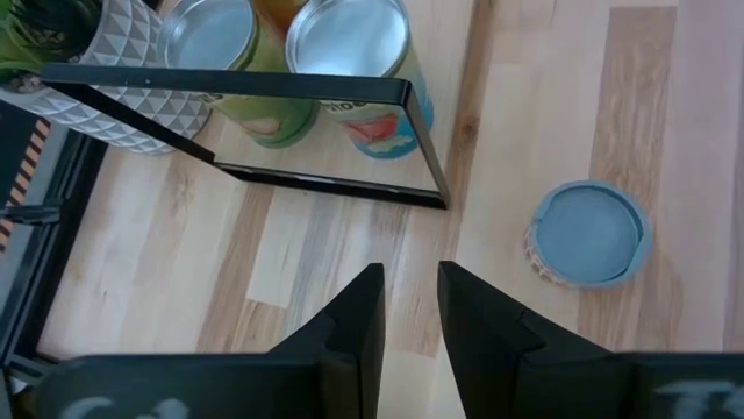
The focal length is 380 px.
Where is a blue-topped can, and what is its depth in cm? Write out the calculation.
Pixel: (587, 234)
Edge pixels: (588, 180), (588, 286)
Apparent size = 286 - 180 = 106 px
True size ≈ 6.5 cm
Depth = focal length · true size / apparent size = 380 · 6.5 / 106 = 23.3 cm
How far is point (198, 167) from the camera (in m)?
0.386
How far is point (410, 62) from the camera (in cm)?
20.6
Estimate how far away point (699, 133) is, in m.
0.273
